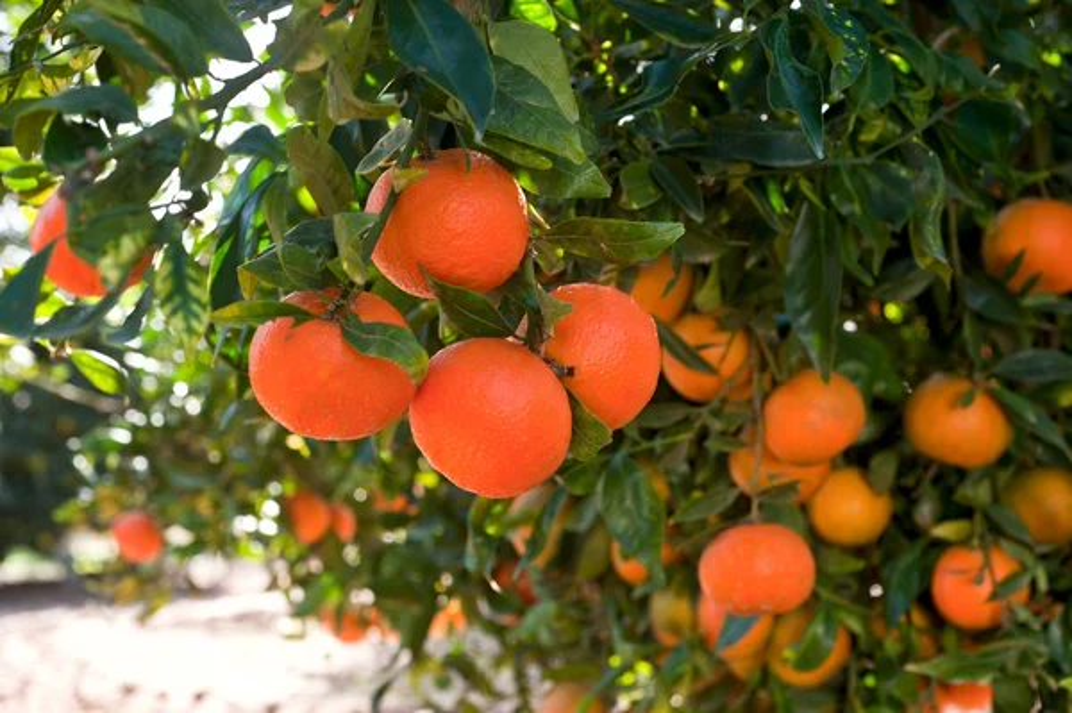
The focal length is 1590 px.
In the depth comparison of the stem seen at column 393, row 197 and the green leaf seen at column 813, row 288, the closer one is the stem.
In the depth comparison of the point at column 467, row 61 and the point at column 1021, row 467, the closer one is the point at column 467, row 61.
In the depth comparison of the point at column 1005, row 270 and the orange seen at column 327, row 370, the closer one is the orange seen at column 327, row 370.
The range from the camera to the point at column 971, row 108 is 97.8 cm.
